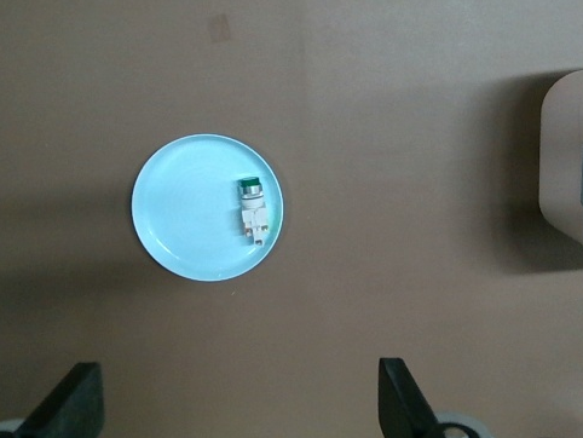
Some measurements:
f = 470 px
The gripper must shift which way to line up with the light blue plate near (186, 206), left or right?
My answer: left.
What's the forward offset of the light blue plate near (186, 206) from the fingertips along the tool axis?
Around 0.424 m to go.
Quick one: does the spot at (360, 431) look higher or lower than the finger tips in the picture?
The spot at (360, 431) is lower in the picture.
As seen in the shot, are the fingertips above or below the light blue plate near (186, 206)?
In the shot, the fingertips are below the light blue plate near (186, 206).
